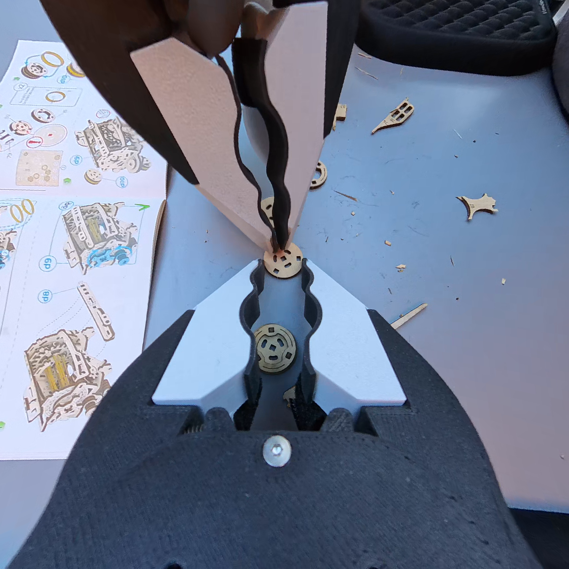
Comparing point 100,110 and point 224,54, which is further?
point 224,54

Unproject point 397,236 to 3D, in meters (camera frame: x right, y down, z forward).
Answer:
(0.078, -0.034, 0.165)

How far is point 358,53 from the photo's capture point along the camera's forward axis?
0.216 m

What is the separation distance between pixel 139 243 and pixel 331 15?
0.468ft

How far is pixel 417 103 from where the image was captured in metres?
0.201

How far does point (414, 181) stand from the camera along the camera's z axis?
7.04 inches

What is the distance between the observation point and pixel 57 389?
0.129 metres

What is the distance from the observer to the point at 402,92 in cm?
20.4

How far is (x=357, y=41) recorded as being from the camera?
0.712ft

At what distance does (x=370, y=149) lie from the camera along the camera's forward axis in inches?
7.31

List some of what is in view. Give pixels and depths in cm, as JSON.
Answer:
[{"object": "black padded case", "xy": [455, 30], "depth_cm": 20.0}, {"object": "grey table", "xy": [461, 308], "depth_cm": 15.2}, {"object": "instruction sheet", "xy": [77, 246], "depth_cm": 14.8}, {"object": "larger slotted disc", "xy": [275, 349], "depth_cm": 13.9}, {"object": "small wooden disc", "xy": [284, 265], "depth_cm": 15.3}]

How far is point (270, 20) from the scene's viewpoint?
0.261 ft

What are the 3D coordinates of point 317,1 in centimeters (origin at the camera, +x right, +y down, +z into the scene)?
(1.0, -9.0, 7.6)

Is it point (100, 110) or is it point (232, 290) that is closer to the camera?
point (232, 290)

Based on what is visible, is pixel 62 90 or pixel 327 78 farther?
pixel 62 90

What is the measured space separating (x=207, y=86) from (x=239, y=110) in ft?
0.040

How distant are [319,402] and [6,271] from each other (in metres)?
0.194

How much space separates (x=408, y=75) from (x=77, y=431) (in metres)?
0.351
